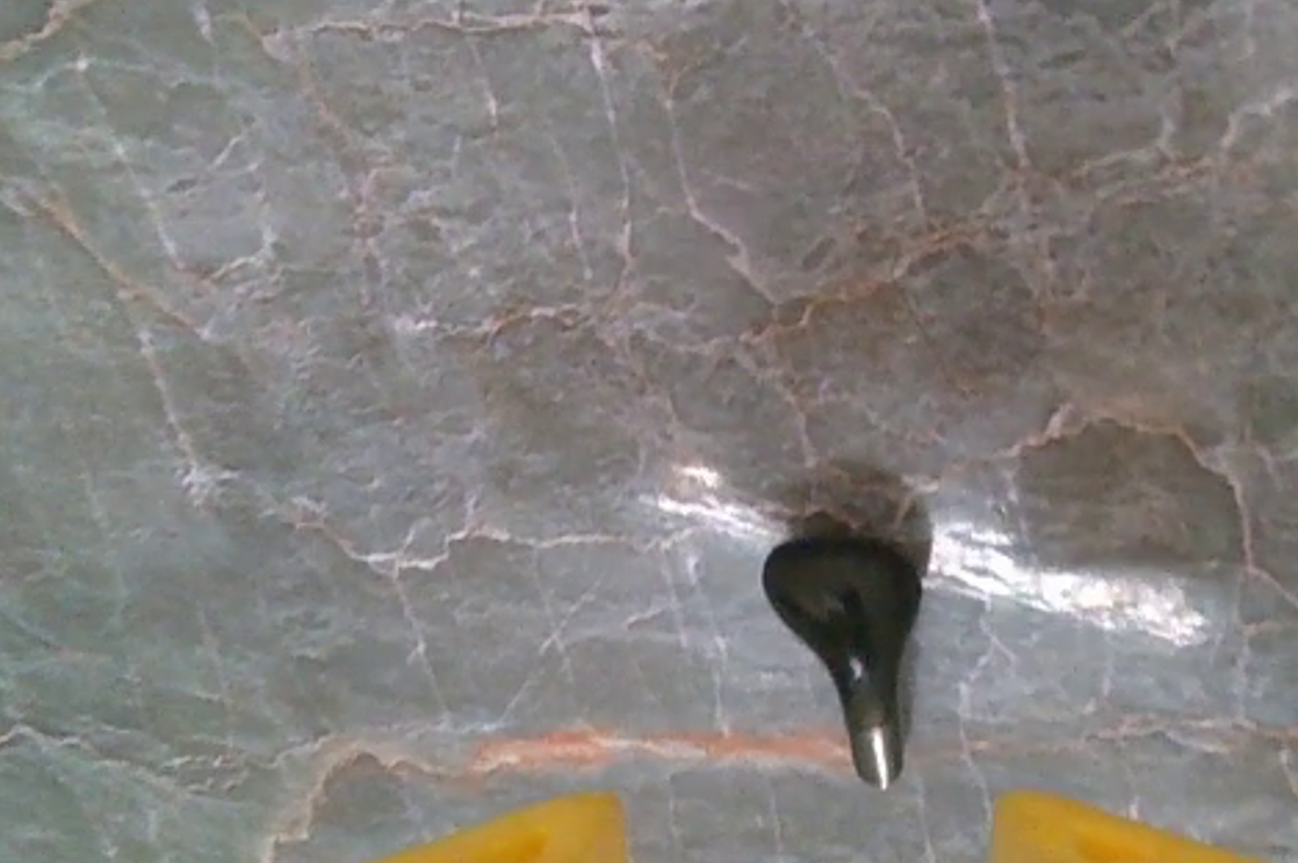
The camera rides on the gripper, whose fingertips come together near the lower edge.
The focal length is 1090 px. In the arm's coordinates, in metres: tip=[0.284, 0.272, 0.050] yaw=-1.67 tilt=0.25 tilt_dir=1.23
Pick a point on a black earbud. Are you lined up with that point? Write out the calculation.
Black earbud: pixel (845, 612)
Going straight down, the gripper lands at: (864, 683)
Gap right in the picture ≈ -0.002 m
Gap up in the picture ≈ 0.009 m
Picture right, in the arm's axes = (cos(yaw), sin(yaw)) = (cos(-1.67), sin(-1.67)) = (-0.099, -0.995)
Picture up, in the arm's axes = (-sin(yaw), cos(yaw)) = (0.995, -0.099)
Move = gap right × picture right + gap up × picture up = -0.002 × (-0.099, -0.995) + 0.009 × (0.995, -0.099) = (0.009, 0.001) m
Target = tip + move = (0.284, 0.272) + (0.009, 0.001) = (0.293, 0.273) m
Length of the move = √(0.009² + 0.001²) = 0.009 m
Lined up (within 0.02 m)? 0.009 < 0.02, so yes
